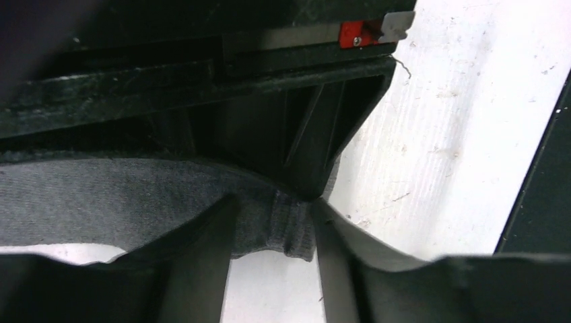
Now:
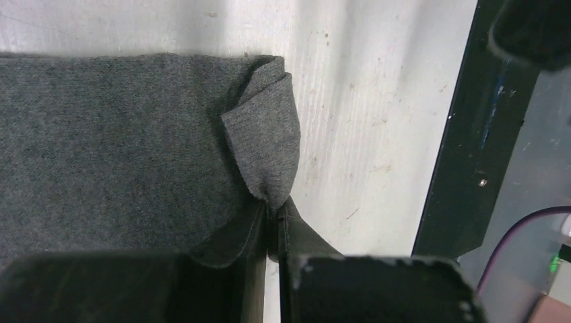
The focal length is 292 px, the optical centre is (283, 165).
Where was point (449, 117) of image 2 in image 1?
[557, 111]
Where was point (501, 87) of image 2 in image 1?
out of view
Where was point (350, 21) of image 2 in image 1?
out of view
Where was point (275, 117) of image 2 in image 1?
hidden
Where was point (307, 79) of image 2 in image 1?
hidden
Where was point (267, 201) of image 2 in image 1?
on the gripper
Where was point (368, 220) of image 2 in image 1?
[422, 212]
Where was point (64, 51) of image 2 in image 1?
out of view
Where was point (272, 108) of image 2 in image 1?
hidden
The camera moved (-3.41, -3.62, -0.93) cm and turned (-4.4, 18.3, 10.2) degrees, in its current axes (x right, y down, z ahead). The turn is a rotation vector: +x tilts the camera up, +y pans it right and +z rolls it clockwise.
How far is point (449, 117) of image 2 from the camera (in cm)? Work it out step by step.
Match in image 1: (557, 111)
Lens distortion: small
Corrected for the turn = (557, 111) rotated by (4.4, -18.3, -10.2) degrees = (410, 68)
Parallax in y = 68 - 117 = -49 px
Pixels from centre = 68 - 165 = -97 px
Depth = (focal length * move down - pixels from centre * move ahead) / parallax = (292 * (-3.62) - (-97) * (-0.93)) / (-49) = (-1057.04 - 90.21) / (-49) = -1147.25 / (-49) = 23.4 cm
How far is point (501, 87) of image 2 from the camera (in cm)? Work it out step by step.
Match in image 1: out of view, so can't triangulate
Depth by eye: about 25.5 cm
